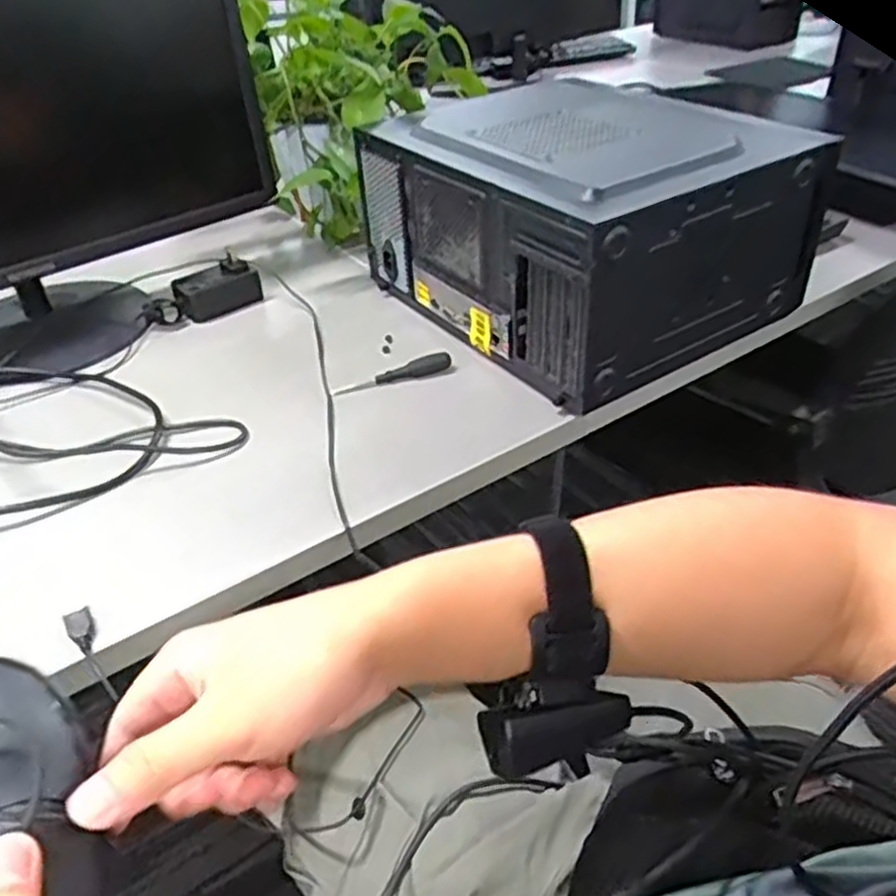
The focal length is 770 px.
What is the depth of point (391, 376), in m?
0.70
